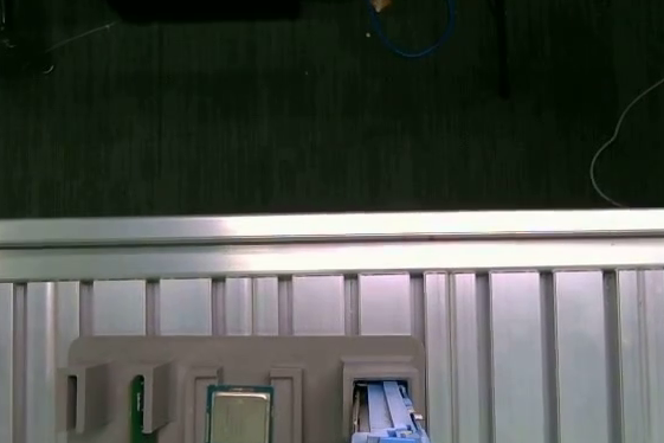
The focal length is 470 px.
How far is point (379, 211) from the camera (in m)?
1.10
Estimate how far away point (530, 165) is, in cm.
111.9
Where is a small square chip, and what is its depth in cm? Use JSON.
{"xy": [239, 410], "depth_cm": 25.7}
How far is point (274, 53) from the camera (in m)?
1.11
